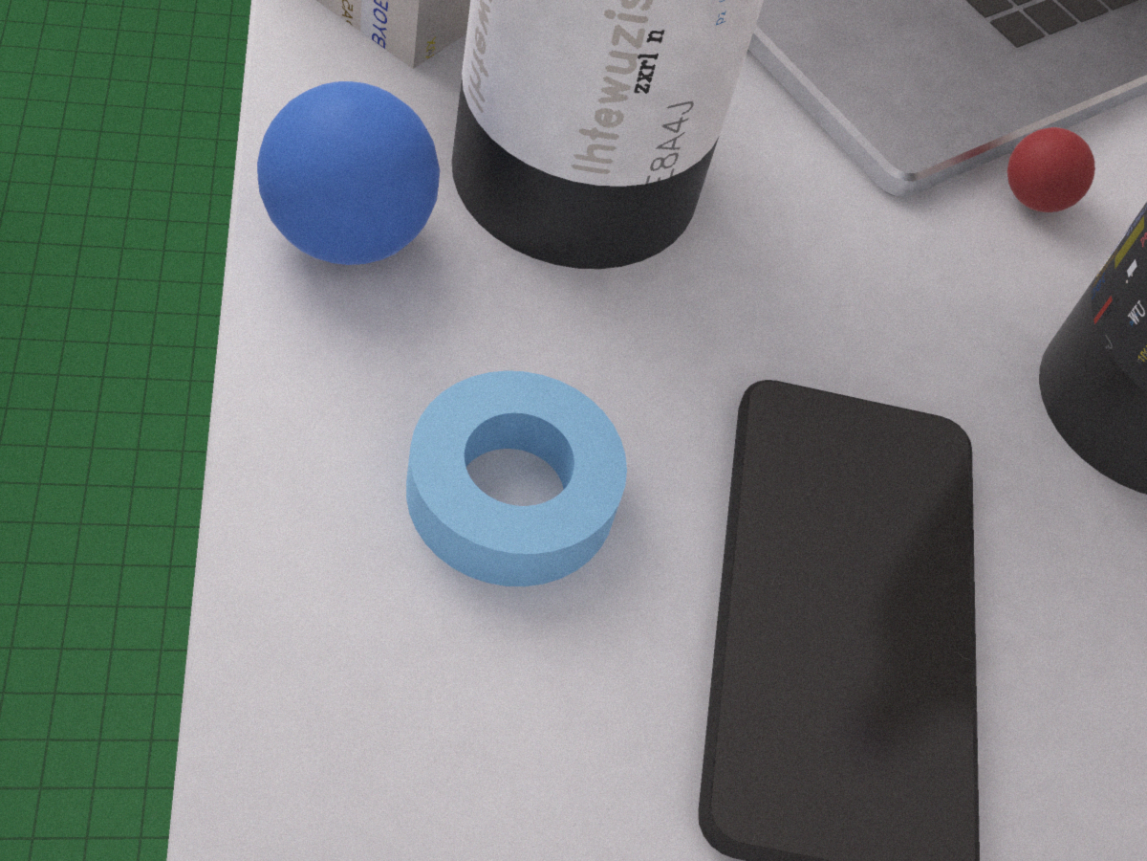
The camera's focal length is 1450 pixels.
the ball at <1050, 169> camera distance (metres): 0.515
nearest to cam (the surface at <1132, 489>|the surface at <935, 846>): surface at <935, 846>
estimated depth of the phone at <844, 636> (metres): 0.412
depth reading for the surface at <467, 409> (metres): 0.423
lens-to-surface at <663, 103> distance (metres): 0.429
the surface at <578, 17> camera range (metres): 0.404
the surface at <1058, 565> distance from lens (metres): 0.448
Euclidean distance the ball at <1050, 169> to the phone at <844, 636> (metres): 0.205
